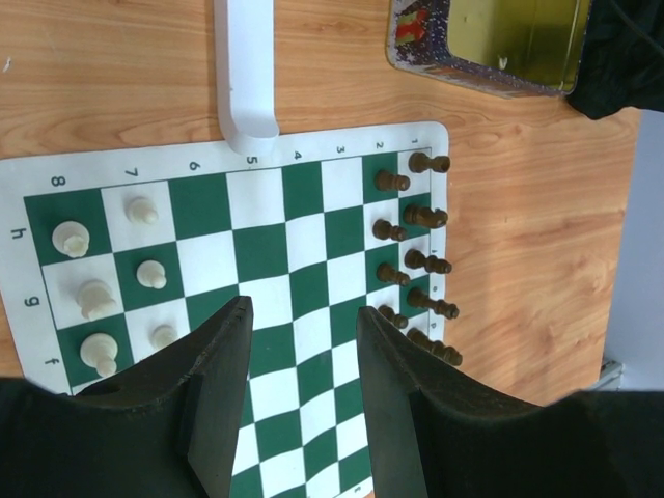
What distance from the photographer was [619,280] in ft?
2.327

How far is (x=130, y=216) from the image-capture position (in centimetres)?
24.6

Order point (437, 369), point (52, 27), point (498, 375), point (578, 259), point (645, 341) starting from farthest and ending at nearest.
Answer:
1. point (645, 341)
2. point (578, 259)
3. point (498, 375)
4. point (52, 27)
5. point (437, 369)

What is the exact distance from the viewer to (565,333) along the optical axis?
594mm

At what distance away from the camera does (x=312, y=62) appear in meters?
0.300

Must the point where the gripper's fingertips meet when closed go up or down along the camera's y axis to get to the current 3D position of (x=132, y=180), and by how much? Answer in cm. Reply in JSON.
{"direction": "up", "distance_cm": 5.9}

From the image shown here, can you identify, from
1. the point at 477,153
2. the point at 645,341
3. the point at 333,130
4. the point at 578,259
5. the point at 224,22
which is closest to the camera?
the point at 224,22

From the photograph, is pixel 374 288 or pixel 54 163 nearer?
pixel 54 163

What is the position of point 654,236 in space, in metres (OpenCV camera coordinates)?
(0.456, -0.018, 0.658)

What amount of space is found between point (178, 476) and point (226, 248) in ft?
0.752

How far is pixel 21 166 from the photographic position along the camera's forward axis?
0.214 metres

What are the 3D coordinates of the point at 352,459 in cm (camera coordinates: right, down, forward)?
(1.8, 18.9, 40.1)

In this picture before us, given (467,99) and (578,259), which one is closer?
(467,99)

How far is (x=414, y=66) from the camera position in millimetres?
335

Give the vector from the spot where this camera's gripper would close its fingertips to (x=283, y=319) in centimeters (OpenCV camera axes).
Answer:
(-2.6, 3.1, 17.6)

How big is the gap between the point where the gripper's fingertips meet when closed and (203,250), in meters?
0.150

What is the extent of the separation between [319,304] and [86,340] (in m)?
0.163

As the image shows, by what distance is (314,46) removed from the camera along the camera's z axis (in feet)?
0.980

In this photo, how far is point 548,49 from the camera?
401 millimetres

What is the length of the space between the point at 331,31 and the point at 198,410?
0.288 metres

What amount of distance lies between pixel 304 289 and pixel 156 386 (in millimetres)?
259

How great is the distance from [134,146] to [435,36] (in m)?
0.203

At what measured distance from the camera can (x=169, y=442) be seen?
0.061 meters

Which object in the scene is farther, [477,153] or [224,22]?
[477,153]

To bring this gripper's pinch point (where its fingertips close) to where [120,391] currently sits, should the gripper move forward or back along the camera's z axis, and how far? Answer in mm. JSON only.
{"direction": "back", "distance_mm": 81}

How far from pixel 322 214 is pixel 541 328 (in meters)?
0.366

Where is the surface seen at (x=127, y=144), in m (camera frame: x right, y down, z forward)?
(-0.114, -0.058, 0.242)
